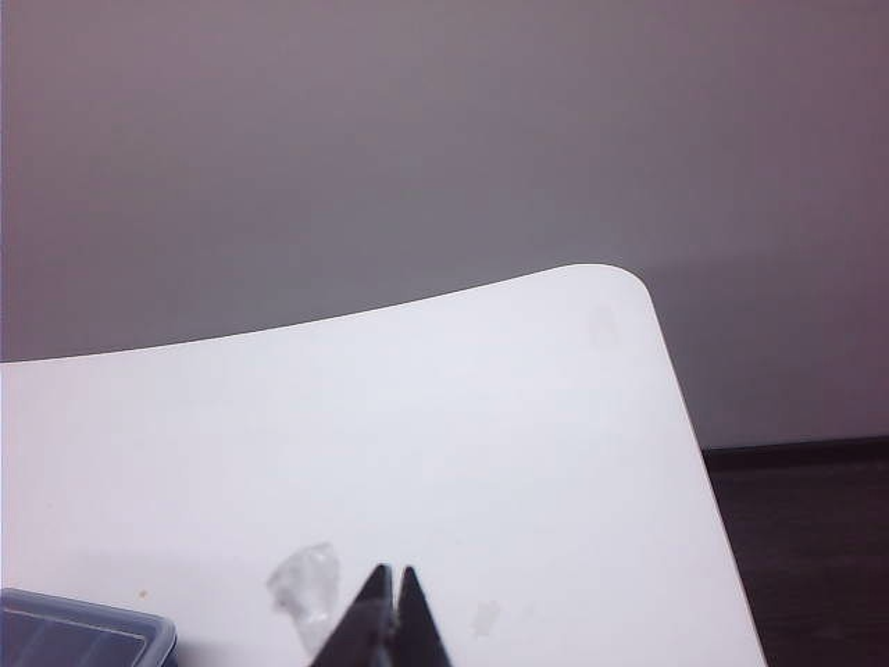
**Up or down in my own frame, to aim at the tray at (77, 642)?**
down

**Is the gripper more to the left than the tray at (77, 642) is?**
no

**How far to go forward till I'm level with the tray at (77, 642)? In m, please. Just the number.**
0.102

